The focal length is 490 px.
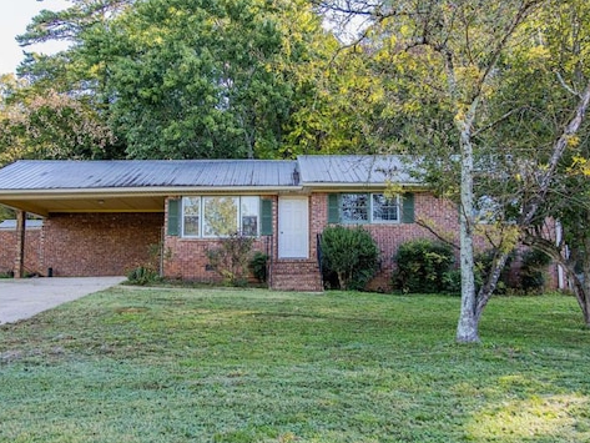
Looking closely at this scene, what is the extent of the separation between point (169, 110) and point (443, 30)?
1473cm

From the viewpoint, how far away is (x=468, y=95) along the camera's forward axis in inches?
226

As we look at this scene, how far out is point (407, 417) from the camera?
10.5ft

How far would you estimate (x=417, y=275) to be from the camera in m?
12.5

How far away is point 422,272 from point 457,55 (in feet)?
24.8

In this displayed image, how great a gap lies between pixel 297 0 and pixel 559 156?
407 centimetres

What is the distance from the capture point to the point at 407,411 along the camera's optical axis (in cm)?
334

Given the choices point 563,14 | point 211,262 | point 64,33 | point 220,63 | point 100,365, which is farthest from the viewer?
point 64,33

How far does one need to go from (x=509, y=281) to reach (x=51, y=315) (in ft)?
35.3

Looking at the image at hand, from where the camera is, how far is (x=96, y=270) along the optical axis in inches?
680

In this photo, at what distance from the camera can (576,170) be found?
547cm

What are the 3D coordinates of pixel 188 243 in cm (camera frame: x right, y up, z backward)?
(-299, -63, -1387)

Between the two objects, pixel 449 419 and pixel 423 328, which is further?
pixel 423 328

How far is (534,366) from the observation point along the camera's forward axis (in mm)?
4653

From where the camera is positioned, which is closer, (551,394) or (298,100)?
(551,394)

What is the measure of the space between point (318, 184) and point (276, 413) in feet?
33.2

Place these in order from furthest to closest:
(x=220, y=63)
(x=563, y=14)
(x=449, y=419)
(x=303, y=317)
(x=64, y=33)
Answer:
1. (x=64, y=33)
2. (x=220, y=63)
3. (x=303, y=317)
4. (x=563, y=14)
5. (x=449, y=419)

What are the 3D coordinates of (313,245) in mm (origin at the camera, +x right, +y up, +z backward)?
(518, -659, -13693)

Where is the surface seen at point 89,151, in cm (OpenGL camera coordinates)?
(-859, 292, -2048)

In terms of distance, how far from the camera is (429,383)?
4011mm

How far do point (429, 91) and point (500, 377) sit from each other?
3680 mm

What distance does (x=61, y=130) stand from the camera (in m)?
19.8

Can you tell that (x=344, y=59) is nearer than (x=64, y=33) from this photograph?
Yes
